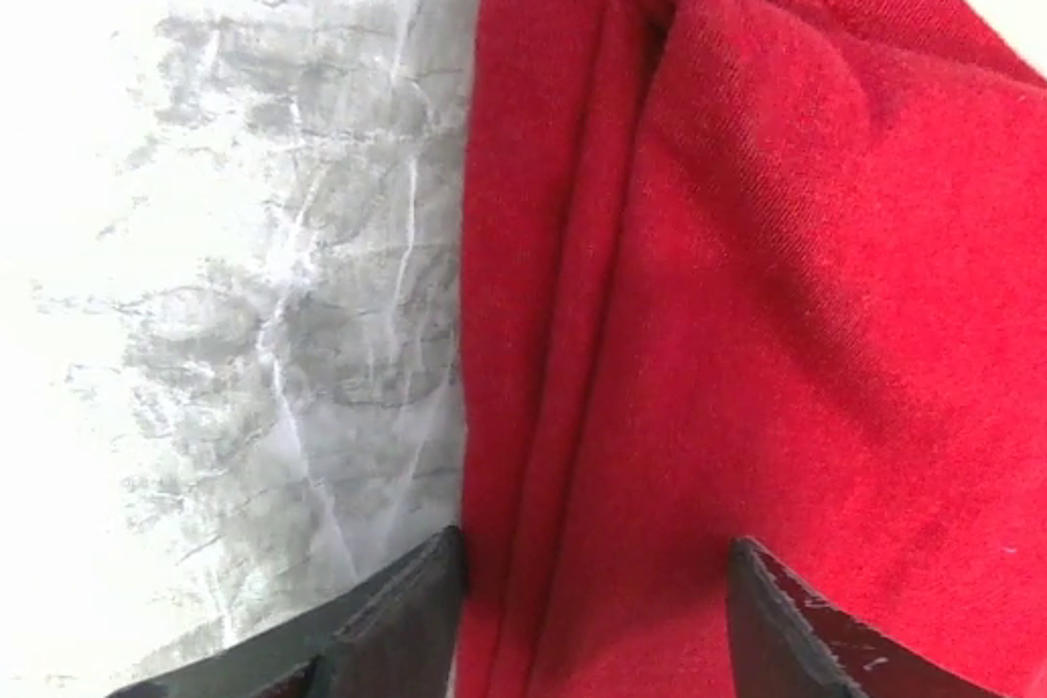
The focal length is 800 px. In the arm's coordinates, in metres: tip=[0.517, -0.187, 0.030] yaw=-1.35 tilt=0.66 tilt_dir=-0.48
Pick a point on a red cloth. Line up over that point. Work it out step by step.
Red cloth: pixel (822, 289)
Spot straight below the gripper: (592, 551)
Offset right in the image: about 0.033 m
Offset up in the image: about 0.050 m
Image right, in the arm's axes = (cos(yaw), sin(yaw)) = (cos(-1.35), sin(-1.35)) = (0.219, -0.976)
Image up, in the arm's axes = (-sin(yaw), cos(yaw)) = (0.976, 0.219)
Move = offset right * image right + offset up * image up = 0.033 * (0.219, -0.976) + 0.050 * (0.976, 0.219) = (0.056, -0.021) m
Target = tip + move = (0.517, -0.187) + (0.056, -0.021) = (0.573, -0.208) m
Distance to move = sqrt(0.056^2 + (-0.021)^2) = 0.060 m
Lined up before moving (within 0.02 m)? 0.060 >= 0.02, so no
